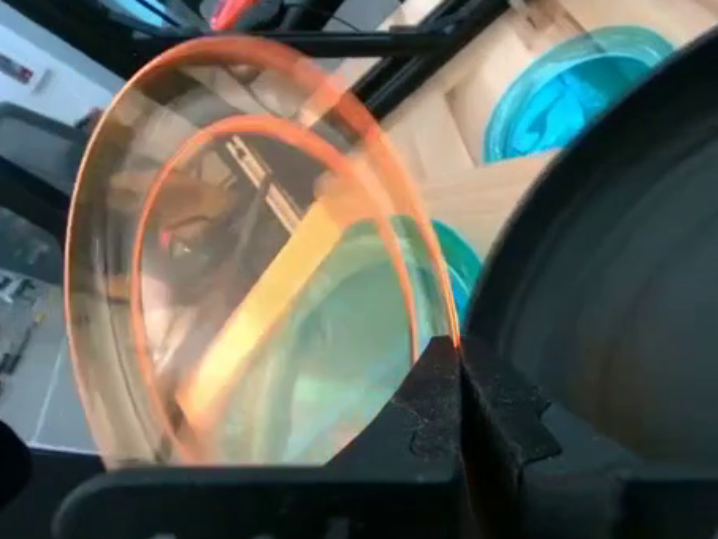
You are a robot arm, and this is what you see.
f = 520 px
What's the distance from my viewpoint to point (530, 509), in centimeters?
5.9 cm
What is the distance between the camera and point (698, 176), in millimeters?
128 mm
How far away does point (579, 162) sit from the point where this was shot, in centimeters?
13.4 cm
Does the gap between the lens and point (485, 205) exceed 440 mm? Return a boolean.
False
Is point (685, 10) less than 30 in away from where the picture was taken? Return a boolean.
True
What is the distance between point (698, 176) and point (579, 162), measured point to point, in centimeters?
3.2 cm
